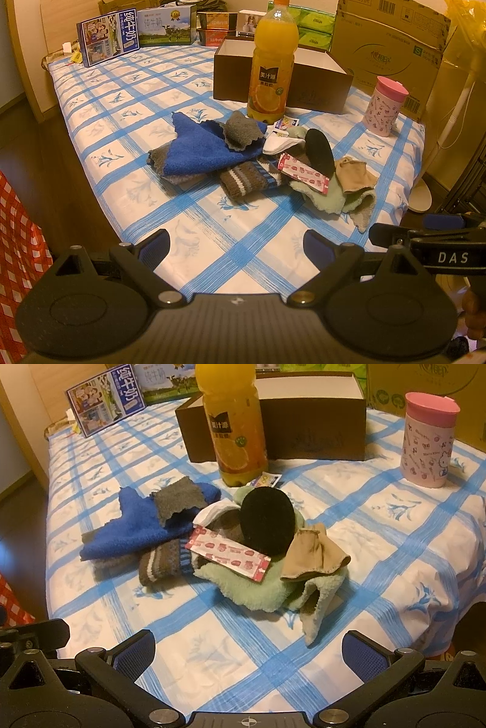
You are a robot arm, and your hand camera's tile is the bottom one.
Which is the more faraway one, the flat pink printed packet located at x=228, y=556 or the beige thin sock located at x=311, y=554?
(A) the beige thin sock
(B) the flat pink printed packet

B

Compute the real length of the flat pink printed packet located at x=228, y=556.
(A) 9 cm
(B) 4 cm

A

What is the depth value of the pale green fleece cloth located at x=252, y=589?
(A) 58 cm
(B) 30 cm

B

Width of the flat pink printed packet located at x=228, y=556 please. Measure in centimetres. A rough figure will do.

3 cm

